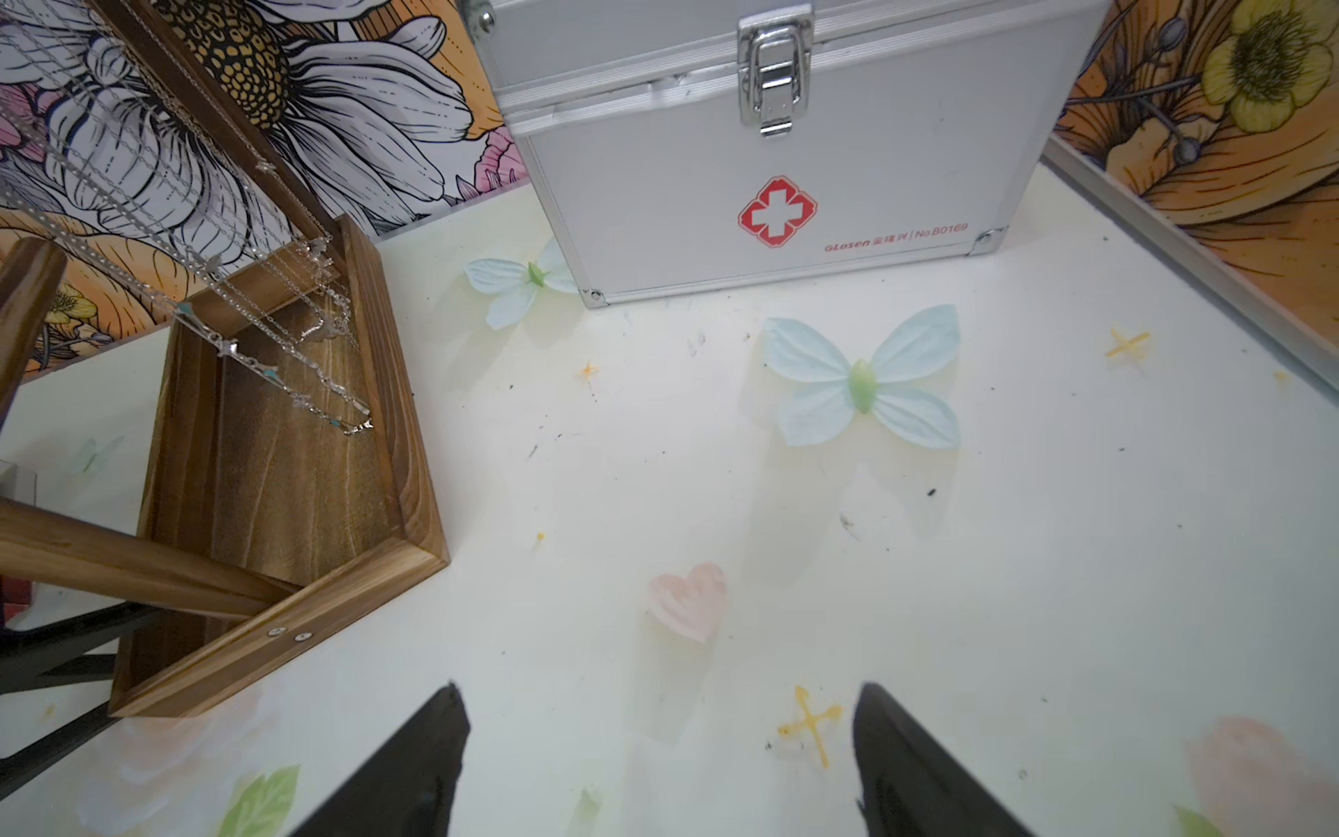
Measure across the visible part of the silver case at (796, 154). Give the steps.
Actual span: about 25.2 cm
Edges: (522, 154), (1040, 154)
Apparent span = 1040 - 522 = 518 px
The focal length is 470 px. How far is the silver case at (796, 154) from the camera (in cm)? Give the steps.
Depth = focal length * actual span / apparent span = 470 * 25.2 / 518 = 22.9 cm
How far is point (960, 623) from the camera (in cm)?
19.3
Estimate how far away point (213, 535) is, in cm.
29.5
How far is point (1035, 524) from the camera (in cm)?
20.4
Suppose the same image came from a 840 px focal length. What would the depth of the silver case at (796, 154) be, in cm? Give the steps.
Depth = focal length * actual span / apparent span = 840 * 25.2 / 518 = 40.9 cm
